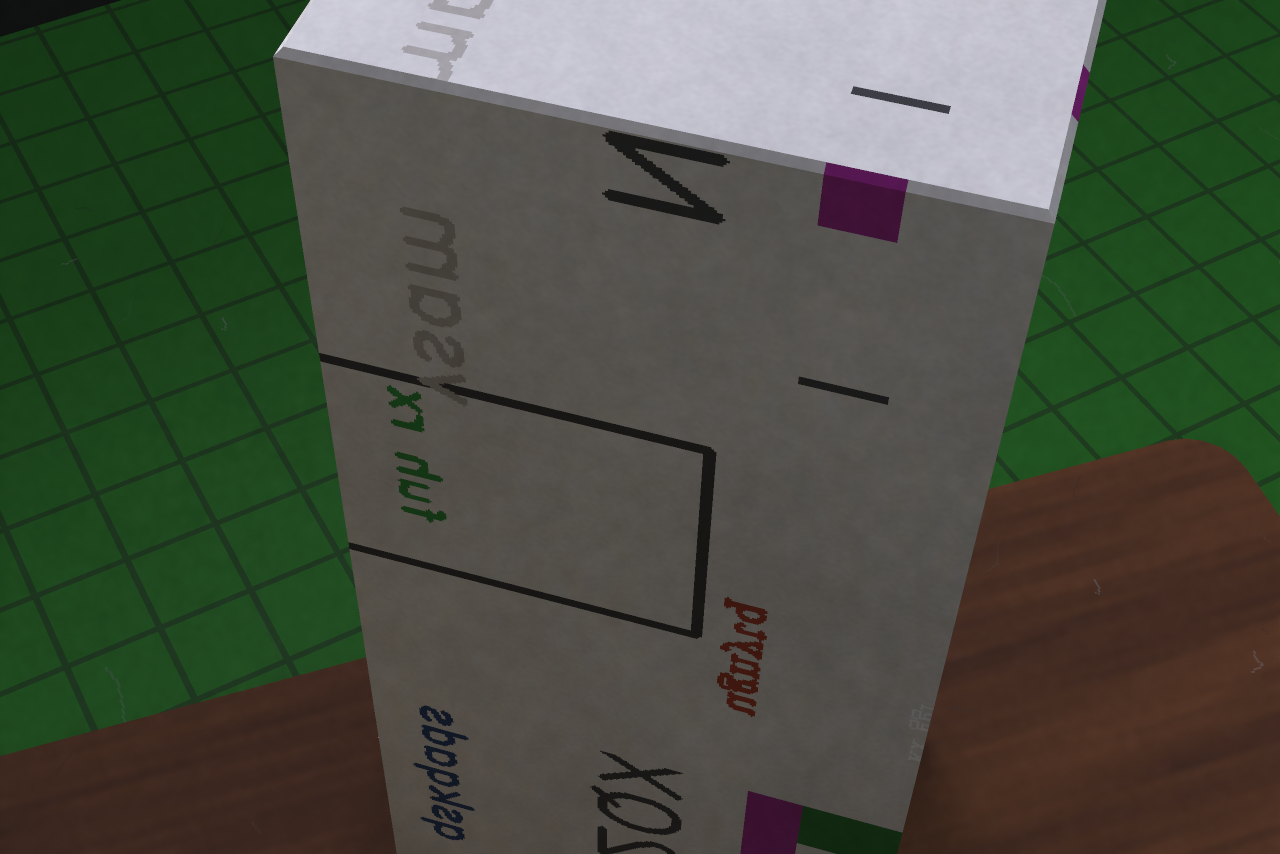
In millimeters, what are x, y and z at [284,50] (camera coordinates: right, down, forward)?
(-34, -36, 186)

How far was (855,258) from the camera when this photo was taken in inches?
7.23

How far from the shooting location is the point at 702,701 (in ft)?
0.815

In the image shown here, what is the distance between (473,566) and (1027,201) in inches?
3.71

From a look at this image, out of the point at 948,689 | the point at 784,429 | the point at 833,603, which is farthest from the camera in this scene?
the point at 948,689

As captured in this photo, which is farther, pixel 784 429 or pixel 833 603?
pixel 833 603

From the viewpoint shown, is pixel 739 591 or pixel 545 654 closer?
pixel 739 591

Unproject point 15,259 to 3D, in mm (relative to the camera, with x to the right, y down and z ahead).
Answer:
(-147, -39, 459)

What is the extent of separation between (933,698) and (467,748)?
0.243ft

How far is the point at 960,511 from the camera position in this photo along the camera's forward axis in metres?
0.206

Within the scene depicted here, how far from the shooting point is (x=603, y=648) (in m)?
0.246

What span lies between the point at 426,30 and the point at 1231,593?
0.266 metres

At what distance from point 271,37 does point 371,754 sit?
223 mm

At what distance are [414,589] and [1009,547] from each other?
19.1cm

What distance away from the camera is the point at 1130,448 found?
1.403 feet

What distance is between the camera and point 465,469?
0.226 m

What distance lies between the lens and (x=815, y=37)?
189 millimetres

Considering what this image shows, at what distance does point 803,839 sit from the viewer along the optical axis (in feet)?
0.875

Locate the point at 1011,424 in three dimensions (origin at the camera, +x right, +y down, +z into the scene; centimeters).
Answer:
(8.2, -0.1, 43.2)

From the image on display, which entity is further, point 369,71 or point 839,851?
point 839,851

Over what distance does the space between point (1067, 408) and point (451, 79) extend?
0.277 metres

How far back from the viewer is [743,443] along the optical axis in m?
0.208

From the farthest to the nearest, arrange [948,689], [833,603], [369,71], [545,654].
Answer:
1. [948,689]
2. [545,654]
3. [833,603]
4. [369,71]
